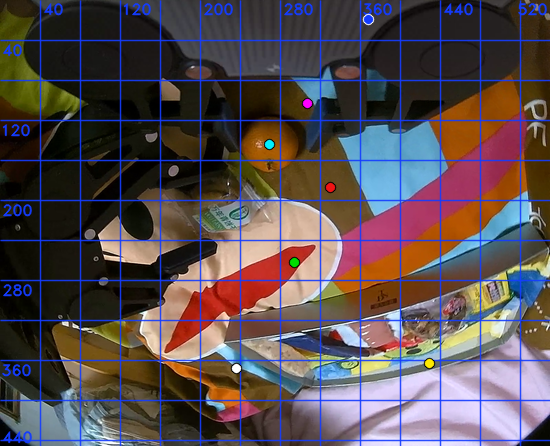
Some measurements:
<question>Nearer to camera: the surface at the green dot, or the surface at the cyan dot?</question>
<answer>surface at the cyan dot</answer>
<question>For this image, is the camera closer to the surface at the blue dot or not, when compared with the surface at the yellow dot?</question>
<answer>Yes</answer>
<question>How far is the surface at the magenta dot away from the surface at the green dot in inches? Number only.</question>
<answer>5.2</answer>
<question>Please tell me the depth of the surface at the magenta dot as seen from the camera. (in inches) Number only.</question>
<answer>5.8</answer>
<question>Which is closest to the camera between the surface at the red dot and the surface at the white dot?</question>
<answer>surface at the red dot</answer>
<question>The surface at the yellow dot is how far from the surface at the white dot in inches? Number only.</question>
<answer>12.2</answer>
